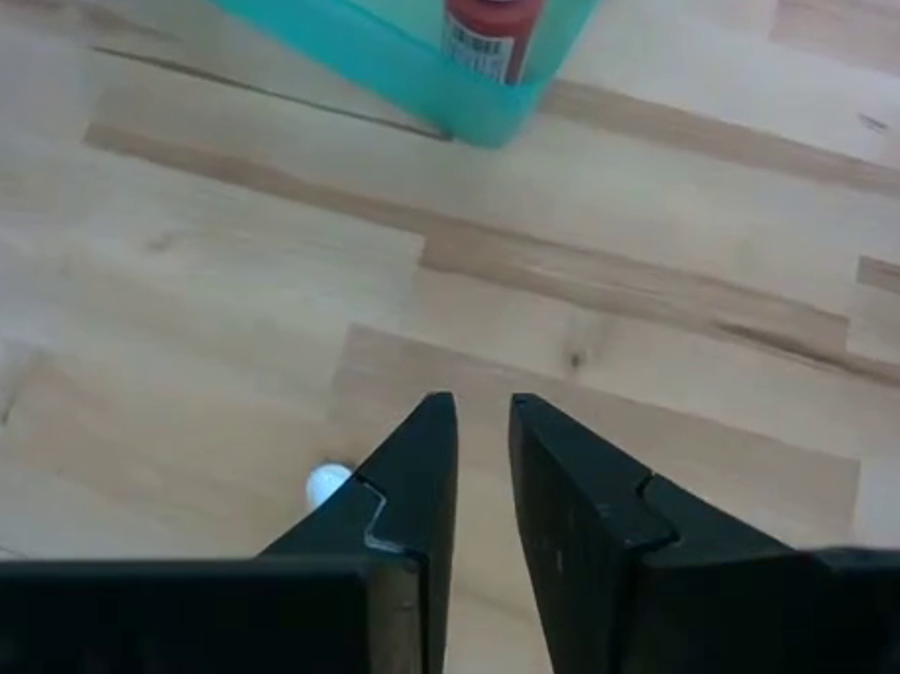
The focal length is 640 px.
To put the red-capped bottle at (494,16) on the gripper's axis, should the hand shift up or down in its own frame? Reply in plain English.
You'd move up.
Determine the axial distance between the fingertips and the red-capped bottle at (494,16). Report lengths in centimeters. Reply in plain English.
It's 13.1 cm.
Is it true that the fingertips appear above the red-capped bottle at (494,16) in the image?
No.
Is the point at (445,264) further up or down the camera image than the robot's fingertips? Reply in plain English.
The point at (445,264) is further up in the camera image.
